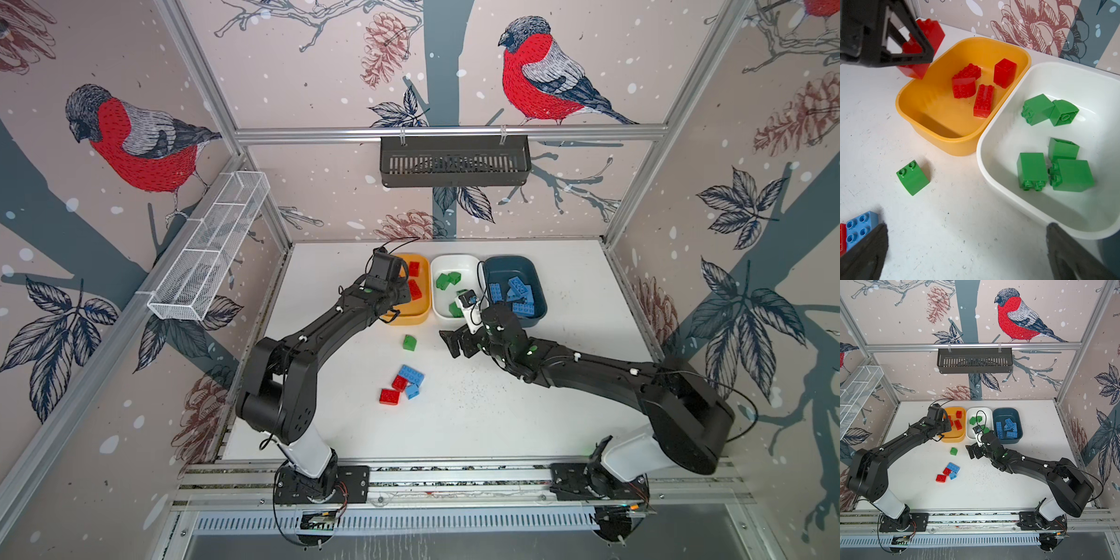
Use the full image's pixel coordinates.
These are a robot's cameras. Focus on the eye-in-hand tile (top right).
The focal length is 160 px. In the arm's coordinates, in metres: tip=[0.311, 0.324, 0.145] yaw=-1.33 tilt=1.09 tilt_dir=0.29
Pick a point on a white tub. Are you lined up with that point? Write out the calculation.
White tub: pixel (1104, 137)
Spot straight below the gripper: (975, 246)
Error right in the image ≈ 0.217 m
Error up in the image ≈ 0.136 m
Image right, in the arm's axes = (cos(yaw), sin(yaw)) = (cos(-1.33), sin(-1.33)) = (0.238, -0.971)
Image up, in the arm's axes = (-sin(yaw), cos(yaw)) = (0.971, 0.238)
Move = error right × image right + error up × image up = 0.217 × (0.238, -0.971) + 0.136 × (0.971, 0.238) = (0.184, -0.178) m
New position = tip + move = (0.311, 0.324) + (0.184, -0.178) = (0.495, 0.146) m
Distance to move = √(0.184² + (-0.178)²) = 0.256 m
Lined up (within 0.02 m)? 0.256 ≥ 0.02, so no
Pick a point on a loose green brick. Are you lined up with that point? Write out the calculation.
Loose green brick: pixel (913, 177)
Spot straight below the gripper: (975, 246)
Error right in the image ≈ -0.086 m
Error up in the image ≈ 0.080 m
Image right, in the arm's axes = (cos(yaw), sin(yaw)) = (cos(-1.33), sin(-1.33)) = (0.238, -0.971)
Image up, in the arm's axes = (-sin(yaw), cos(yaw)) = (0.971, 0.238)
Move = error right × image right + error up × image up = -0.086 × (0.238, -0.971) + 0.080 × (0.971, 0.238) = (0.057, 0.103) m
New position = tip + move = (0.311, 0.324) + (0.057, 0.103) = (0.368, 0.427) m
Distance to move = √(0.057² + 0.103²) = 0.118 m
Lined up (within 0.02 m)? 0.118 ≥ 0.02, so no
